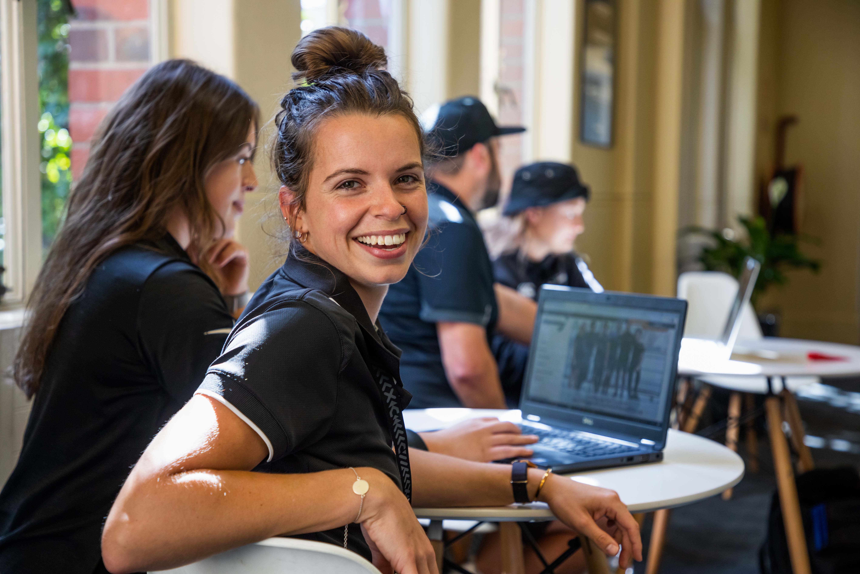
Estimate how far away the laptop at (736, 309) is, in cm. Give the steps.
Edges: (759, 262), (680, 364)
True size ≈ 43.3 cm
Apparent size = √((759 − 680)² + (364 − 262)²) = 129 px
Focal length ≈ 760 px
Distance = focal length × true size / apparent size = 760 × 43.3 / 129 = 255.1 cm
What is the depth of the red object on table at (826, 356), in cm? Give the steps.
Edges: (807, 356), (847, 357)
True size ≈ 13.9 cm
Apparent size = √((847 − 807)² + (357 − 356)²) = 40 px
Distance = focal length × true size / apparent size = 760 × 13.9 / 40 = 264.1 cm
